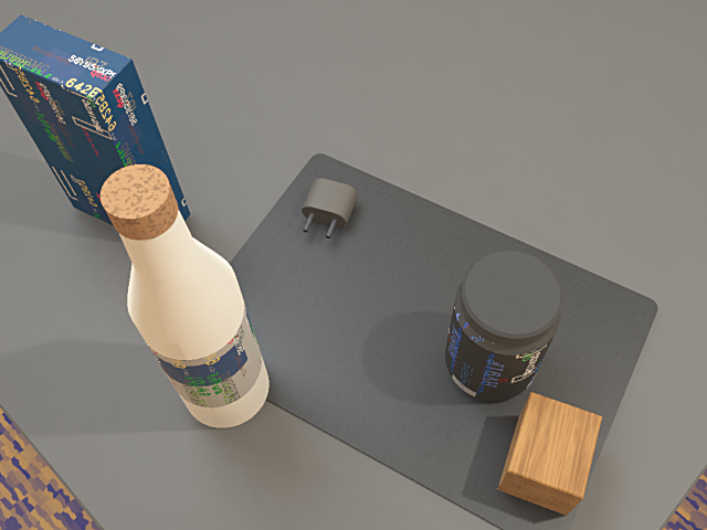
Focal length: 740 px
How far from the camera would you say the jar at (x=502, y=324) is in m? Answer in JSON.
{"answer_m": 0.43}

What's the distance to the plug at (x=329, y=204) from the camera position in m? Answer in JSON.
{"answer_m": 0.58}

If I'm looking through this camera, how far away is the surface at (x=132, y=452) in m? Answer in JSON.
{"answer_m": 0.51}

What distance is the block at (x=550, y=454) from the camera at in m? Answer in JSON.
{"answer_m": 0.45}

closer to camera: the surface at (x=140, y=240) or the box at (x=78, y=109)? Answer in JSON.
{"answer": "surface at (x=140, y=240)"}

